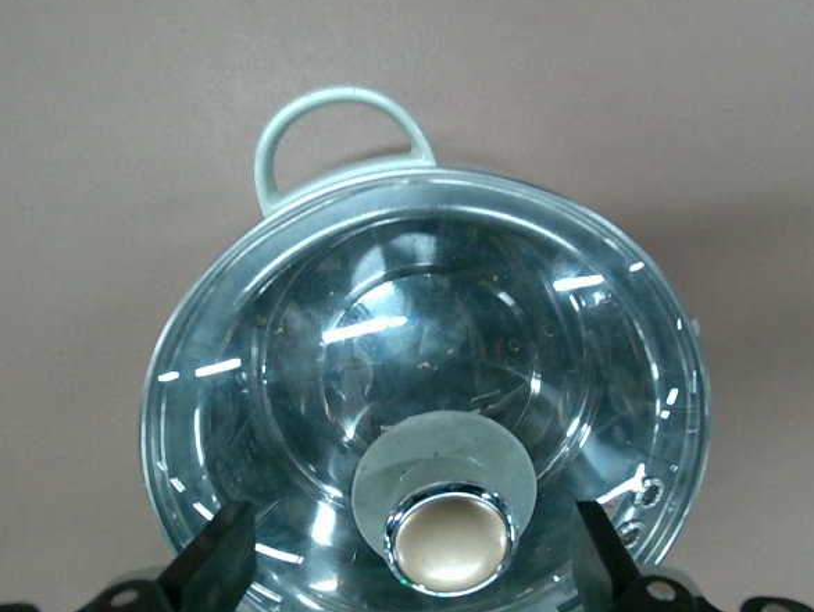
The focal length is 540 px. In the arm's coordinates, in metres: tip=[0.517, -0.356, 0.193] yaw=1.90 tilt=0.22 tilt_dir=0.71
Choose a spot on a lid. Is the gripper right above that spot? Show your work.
Lid: pixel (403, 292)
Spot straight below the gripper: (413, 472)
Gap right in the image ≈ -0.002 m
Gap up in the image ≈ 0.028 m
Image right, in the arm's axes = (cos(yaw), sin(yaw)) = (cos(1.90), sin(1.90)) = (-0.323, 0.946)
Image up, in the arm's axes = (-sin(yaw), cos(yaw)) = (-0.946, -0.323)
Move = gap right · image right + gap up · image up = -0.002 · (-0.323, 0.946) + 0.028 · (-0.946, -0.323) = (-0.026, -0.011) m
Goal = tip + move = (0.517, -0.356) + (-0.026, -0.011) = (0.491, -0.367) m
Length of the move = √((-0.026)² + (-0.011)²) = 0.028 m
Lined up (within 0.02 m)? 0.028 ≥ 0.02, so no
